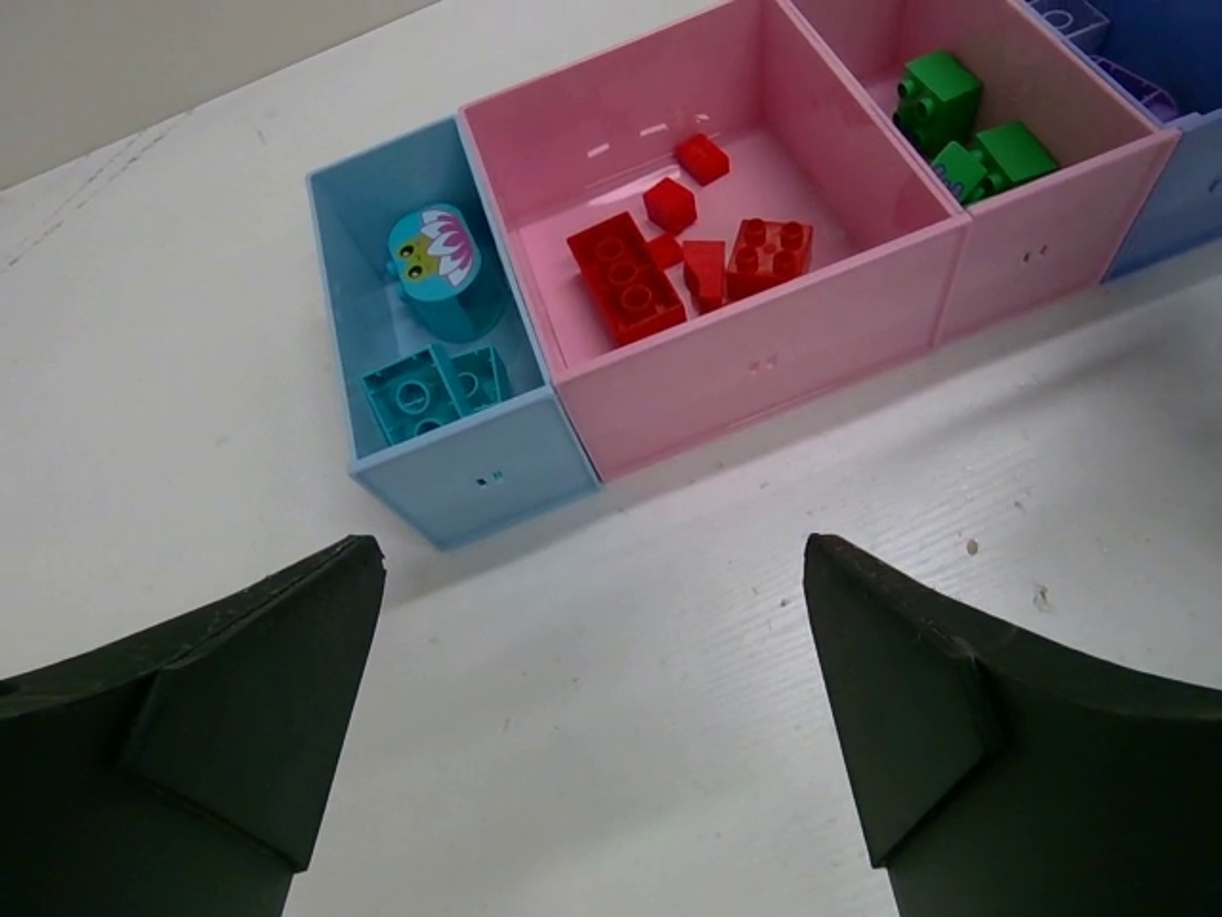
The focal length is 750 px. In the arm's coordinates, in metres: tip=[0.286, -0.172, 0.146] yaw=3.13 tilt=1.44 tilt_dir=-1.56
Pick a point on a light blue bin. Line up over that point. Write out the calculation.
Light blue bin: at (506, 463)
Where the gripper would land: (678, 710)
Error right in the image ~ -0.052 m
Error up in the image ~ 0.079 m
Image right, in the arm's axes = (cos(yaw), sin(yaw)) = (cos(3.13), sin(3.13)) = (-1.000, 0.012)
Image up, in the arm's axes = (-sin(yaw), cos(yaw)) = (-0.012, -1.000)
Move = error right * image right + error up * image up = -0.052 * (-1.000, 0.012) + 0.079 * (-0.012, -1.000) = (0.051, -0.080) m
New position = tip + move = (0.286, -0.172) + (0.051, -0.080) = (0.337, -0.252) m
Distance to move = sqrt(0.051**2 + (-0.080)**2) = 0.095 m
Lined up already (within 0.02 m)? 0.095 >= 0.02, so no
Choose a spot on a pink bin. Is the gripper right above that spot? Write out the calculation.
Pink bin: at (569, 144)
Where the gripper would land: (678, 710)
Error right in the image ~ -0.033 m
Error up in the image ~ 0.256 m
Image right, in the arm's axes = (cos(yaw), sin(yaw)) = (cos(3.13), sin(3.13)) = (-1.000, 0.012)
Image up, in the arm's axes = (-sin(yaw), cos(yaw)) = (-0.012, -1.000)
Move = error right * image right + error up * image up = -0.033 * (-1.000, 0.012) + 0.256 * (-0.012, -1.000) = (0.030, -0.256) m
New position = tip + move = (0.286, -0.172) + (0.030, -0.256) = (0.316, -0.428) m
Distance to move = sqrt(0.030**2 + (-0.256)**2) = 0.258 m
Lined up (within 0.02 m)? 0.258 >= 0.02, so no
